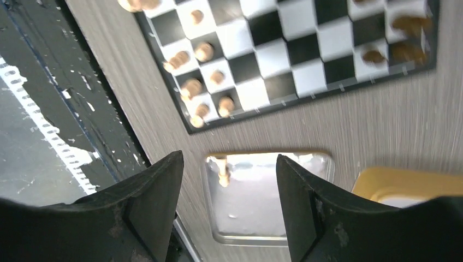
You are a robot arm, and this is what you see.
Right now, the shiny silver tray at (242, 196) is 23.3 cm from the gripper tips.
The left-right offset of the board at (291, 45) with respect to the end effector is 6.3 cm right.
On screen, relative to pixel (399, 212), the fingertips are higher.
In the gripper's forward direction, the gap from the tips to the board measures 14.1 cm.
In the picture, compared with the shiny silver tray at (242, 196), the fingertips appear higher.
